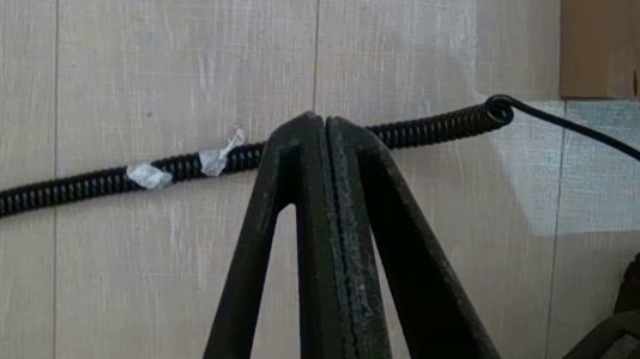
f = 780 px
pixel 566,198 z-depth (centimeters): 66.8
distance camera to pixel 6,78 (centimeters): 60.8
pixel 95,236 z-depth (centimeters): 63.1
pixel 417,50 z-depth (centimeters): 64.6
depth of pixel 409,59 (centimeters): 64.6
